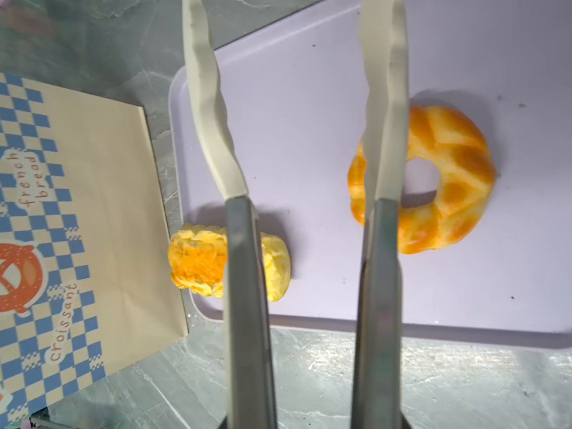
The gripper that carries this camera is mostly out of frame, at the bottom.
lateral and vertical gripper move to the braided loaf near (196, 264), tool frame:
11.4 cm to the left, then 6.5 cm down.
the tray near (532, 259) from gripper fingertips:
19.9 cm.
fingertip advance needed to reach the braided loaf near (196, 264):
19.4 cm.
